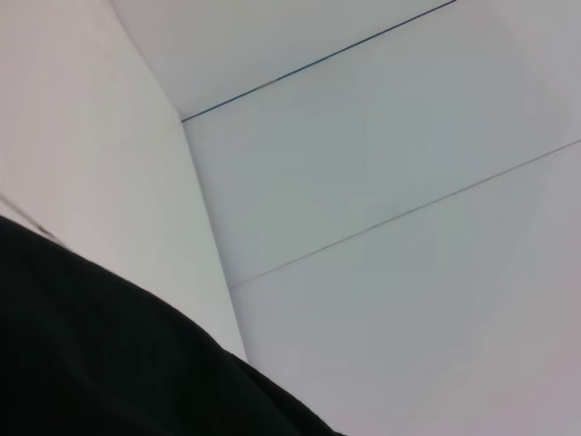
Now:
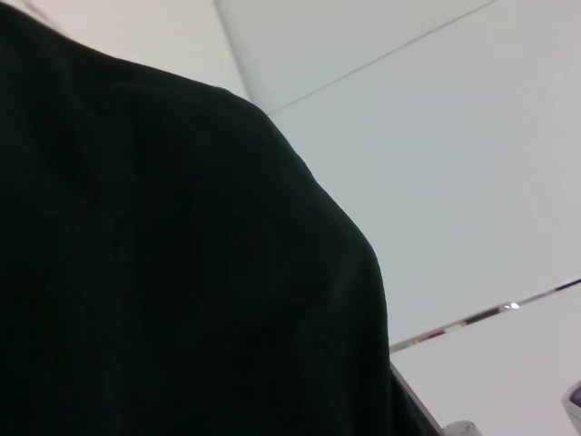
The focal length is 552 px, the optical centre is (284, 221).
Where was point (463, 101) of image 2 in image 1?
[421, 286]
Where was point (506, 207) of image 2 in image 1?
[464, 393]
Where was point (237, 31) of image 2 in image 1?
[216, 206]
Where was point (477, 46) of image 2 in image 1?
[432, 237]
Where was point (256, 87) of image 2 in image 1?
[231, 258]
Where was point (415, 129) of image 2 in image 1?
[378, 309]
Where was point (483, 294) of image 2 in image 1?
out of view
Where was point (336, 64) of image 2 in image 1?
[306, 242]
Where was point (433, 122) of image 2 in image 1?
[394, 304]
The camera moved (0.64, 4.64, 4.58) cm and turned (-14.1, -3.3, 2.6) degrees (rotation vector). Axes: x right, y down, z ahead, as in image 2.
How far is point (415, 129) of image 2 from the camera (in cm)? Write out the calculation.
Same point in image 1: (378, 309)
Lens distortion: small
Corrected for the turn = (378, 309) rotated by (14.1, 3.3, -2.6) degrees = (411, 167)
Shift in y = 167 − 129 = 38 px
Pixels from centre = 167 − 221 = -54 px
Depth = (focal length × move down − pixels from centre × move ahead) ÷ shift = (552 × 4.64 − (-54) × 4.58) ÷ 38 = (2561.28 − (-247.32)) ÷ 38 = 2808.6 ÷ 38 = 73.9 cm
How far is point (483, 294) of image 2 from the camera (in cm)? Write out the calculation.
Same point in image 1: out of view, so can't triangulate
Depth by eye ≈ 65.1 cm
